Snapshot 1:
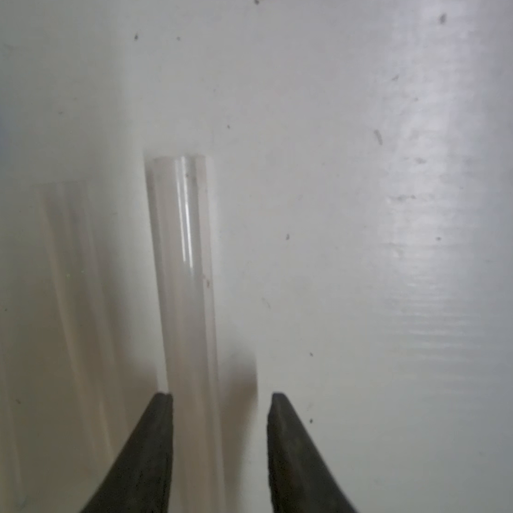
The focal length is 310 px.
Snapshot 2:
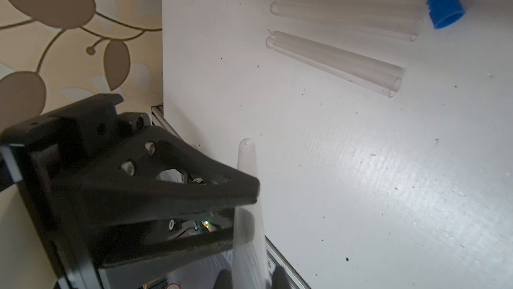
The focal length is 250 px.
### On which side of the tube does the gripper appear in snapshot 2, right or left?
left

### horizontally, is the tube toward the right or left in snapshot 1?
left

